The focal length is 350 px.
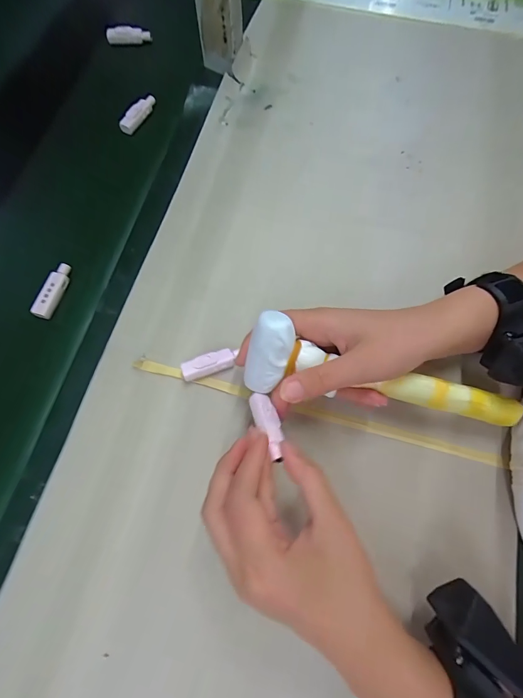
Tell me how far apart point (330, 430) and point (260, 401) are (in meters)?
0.08

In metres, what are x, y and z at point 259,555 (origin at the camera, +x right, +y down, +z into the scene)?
(-0.001, 0.108, 0.186)

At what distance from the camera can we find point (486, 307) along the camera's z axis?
0.26 metres

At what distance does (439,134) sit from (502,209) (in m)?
0.12

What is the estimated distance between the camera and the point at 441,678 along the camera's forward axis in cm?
19.9

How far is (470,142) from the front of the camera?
1.364 ft

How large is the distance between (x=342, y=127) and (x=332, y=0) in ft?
0.81

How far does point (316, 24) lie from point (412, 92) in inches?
6.97

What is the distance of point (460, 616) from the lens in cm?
21.2

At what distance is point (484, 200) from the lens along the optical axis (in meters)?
0.38

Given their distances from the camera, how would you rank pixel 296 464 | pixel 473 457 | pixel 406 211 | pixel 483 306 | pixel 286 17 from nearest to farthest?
pixel 296 464
pixel 483 306
pixel 473 457
pixel 406 211
pixel 286 17

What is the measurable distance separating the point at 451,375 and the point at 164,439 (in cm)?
27.1

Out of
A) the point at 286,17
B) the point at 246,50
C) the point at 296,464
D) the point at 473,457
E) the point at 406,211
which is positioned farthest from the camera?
the point at 286,17

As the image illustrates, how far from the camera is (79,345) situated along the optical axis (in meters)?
0.33

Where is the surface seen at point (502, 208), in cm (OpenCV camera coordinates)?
(25.7, -15.0, 37.8)

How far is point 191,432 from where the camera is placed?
1.091 feet

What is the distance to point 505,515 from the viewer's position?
0.996 feet

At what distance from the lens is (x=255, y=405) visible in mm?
271

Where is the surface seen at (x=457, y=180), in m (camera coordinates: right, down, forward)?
(0.218, -0.187, 0.394)

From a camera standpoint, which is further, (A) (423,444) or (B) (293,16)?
(B) (293,16)

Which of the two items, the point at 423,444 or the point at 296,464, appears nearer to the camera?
the point at 296,464

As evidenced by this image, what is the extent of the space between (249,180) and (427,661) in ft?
1.48

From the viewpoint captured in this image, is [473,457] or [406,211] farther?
[406,211]
